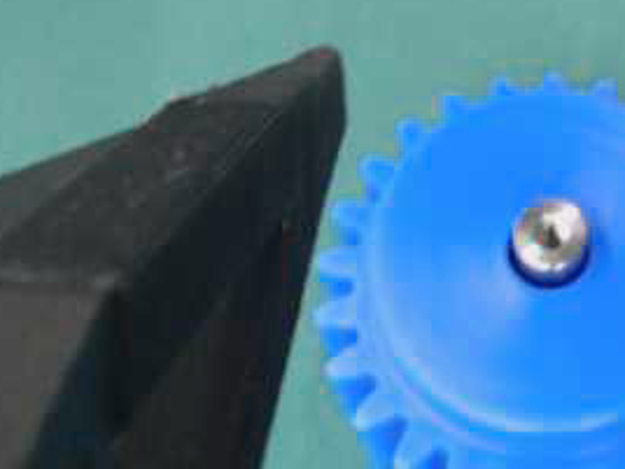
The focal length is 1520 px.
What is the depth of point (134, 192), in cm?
11.1
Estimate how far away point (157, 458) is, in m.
0.117
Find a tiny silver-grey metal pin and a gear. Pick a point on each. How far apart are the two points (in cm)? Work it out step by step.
Tiny silver-grey metal pin: pixel (549, 232), depth ≈ 24.7 cm
Gear: pixel (549, 290), depth ≈ 24.6 cm
Offset across the image ≈ 0.9 cm
Depth offset = 24.7 − 24.6 = 0.1 cm
Total distance = √(offset across the image² + depth offset²) = √(0.9² + 0.1²) = 0.9 cm
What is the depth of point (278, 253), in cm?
14.3
